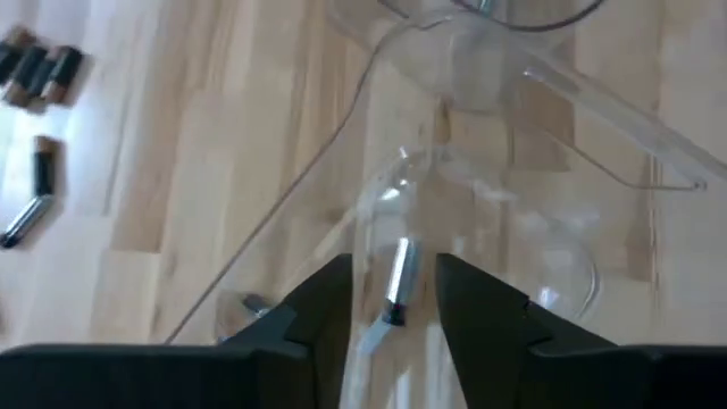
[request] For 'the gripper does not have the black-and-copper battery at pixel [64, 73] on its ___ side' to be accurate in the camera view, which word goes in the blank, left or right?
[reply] Right.
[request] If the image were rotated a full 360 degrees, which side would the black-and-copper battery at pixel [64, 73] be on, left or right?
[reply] Left.
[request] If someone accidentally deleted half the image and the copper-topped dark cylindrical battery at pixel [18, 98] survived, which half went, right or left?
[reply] Right.
